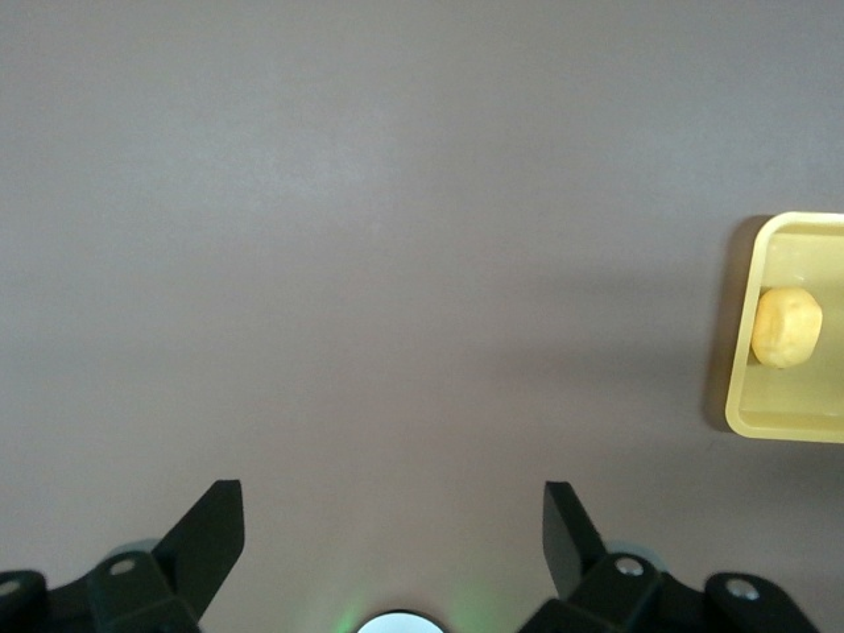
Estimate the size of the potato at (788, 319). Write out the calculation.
Physical size ≈ 9.0 cm
Edges: (779, 367), (795, 288)
Size in the image = √((795 − 779)² + (367 − 288)²) = 81 px
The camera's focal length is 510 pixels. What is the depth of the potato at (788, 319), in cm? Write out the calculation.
Depth = focal length × physical size ÷ size in the image = 510 × 9.0 ÷ 81 = 56.7 cm
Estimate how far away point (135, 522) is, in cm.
71.8
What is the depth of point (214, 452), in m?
0.685
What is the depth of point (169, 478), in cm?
69.9
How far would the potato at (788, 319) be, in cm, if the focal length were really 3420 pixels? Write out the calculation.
Depth = focal length × physical size ÷ size in the image = 3420 × 9.0 ÷ 81 = 380.0 cm
